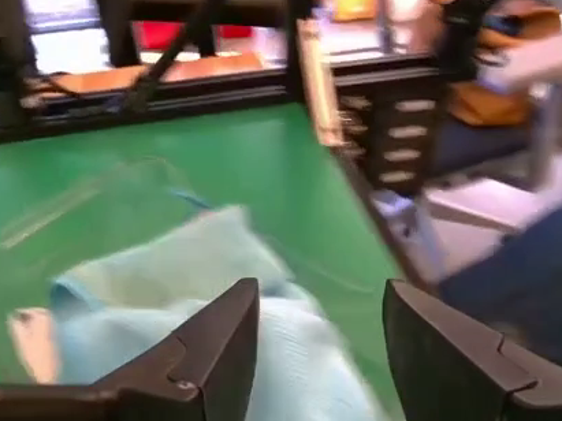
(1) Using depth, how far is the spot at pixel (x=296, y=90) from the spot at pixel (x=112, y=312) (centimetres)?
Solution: Roughly 45.2 cm.
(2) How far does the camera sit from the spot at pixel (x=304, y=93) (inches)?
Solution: About 23.7 in from the camera.
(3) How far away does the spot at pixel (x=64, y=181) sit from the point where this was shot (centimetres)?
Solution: 48.4 cm.
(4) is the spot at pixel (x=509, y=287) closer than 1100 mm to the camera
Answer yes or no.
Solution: Yes.
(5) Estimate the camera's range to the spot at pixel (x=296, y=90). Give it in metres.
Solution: About 0.604 m.
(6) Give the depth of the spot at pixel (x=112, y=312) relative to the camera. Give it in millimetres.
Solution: Maybe 219 mm.
